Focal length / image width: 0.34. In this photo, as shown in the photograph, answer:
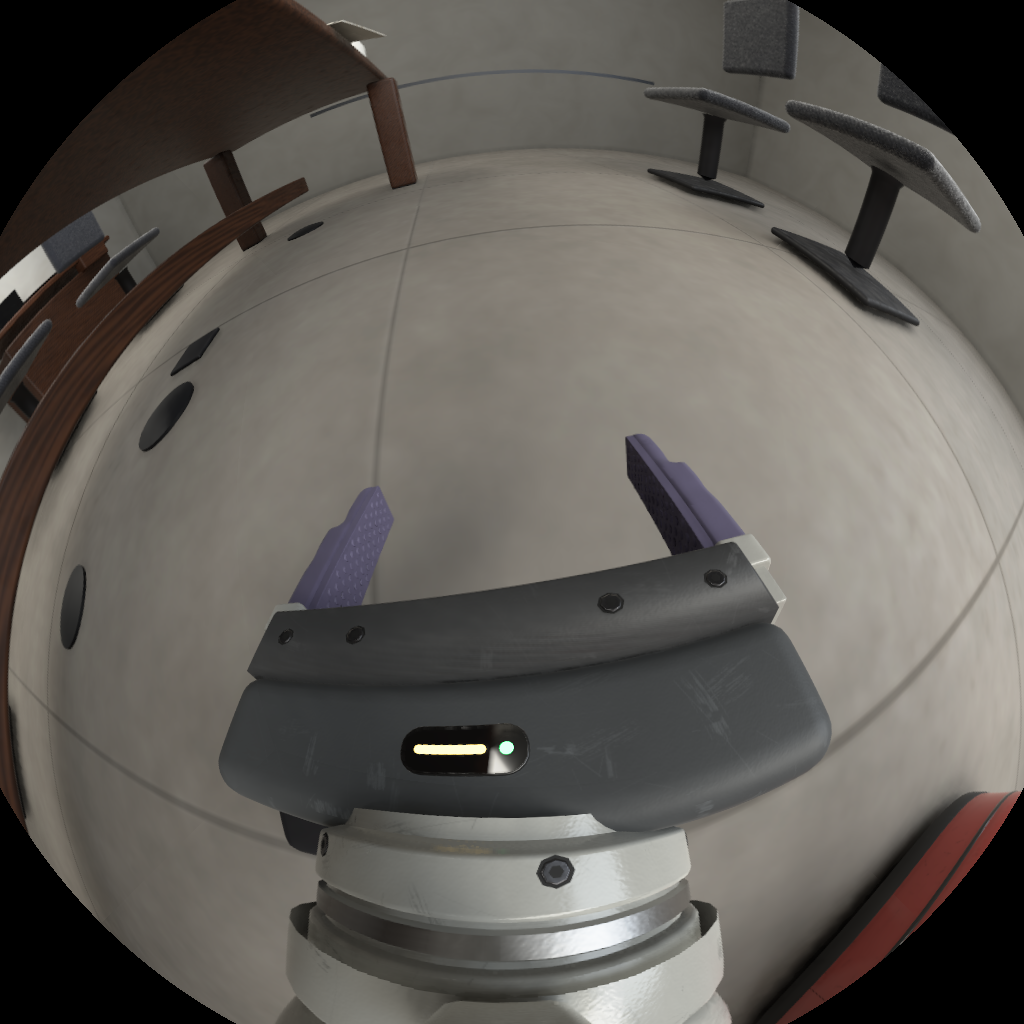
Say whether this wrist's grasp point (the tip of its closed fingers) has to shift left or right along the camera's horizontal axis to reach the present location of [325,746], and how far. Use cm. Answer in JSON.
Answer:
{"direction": "left", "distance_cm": 2.6}

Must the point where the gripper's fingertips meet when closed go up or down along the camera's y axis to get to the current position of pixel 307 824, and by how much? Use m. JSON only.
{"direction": "down", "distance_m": 0.194}

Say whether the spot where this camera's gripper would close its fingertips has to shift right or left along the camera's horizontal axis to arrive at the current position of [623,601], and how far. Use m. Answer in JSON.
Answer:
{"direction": "right", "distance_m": 0.024}

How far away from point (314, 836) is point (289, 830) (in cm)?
1.9

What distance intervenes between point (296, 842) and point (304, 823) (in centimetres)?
1.9

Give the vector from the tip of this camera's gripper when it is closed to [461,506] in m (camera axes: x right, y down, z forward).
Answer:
(-0.039, 0.010, 0.144)

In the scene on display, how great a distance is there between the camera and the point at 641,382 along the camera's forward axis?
0.351 m

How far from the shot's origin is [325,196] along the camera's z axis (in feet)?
5.851

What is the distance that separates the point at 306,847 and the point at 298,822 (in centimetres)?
1.8

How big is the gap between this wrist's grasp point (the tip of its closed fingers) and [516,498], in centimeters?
14.4

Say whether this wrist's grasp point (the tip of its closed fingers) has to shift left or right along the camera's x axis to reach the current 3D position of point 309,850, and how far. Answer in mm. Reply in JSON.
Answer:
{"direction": "left", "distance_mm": 114}

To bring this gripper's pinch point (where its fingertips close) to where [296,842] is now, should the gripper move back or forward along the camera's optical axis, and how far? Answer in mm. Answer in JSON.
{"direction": "back", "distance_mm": 41}

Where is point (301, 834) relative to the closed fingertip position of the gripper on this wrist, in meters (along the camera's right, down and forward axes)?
(-0.118, 0.202, -0.037)

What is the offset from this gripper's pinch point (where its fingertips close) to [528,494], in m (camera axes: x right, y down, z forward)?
(0.018, 0.000, 0.145)

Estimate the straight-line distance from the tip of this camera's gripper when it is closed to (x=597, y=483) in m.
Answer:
0.164

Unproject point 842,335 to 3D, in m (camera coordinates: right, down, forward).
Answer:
(0.664, -0.354, 0.413)

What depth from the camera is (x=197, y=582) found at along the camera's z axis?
0.921 feet

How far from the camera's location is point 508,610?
2.46 inches

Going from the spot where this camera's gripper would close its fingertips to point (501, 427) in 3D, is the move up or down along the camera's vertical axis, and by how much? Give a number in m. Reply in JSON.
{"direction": "up", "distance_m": 0.067}

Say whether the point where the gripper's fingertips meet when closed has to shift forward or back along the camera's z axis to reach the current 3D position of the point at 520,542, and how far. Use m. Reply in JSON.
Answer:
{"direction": "forward", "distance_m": 0.125}
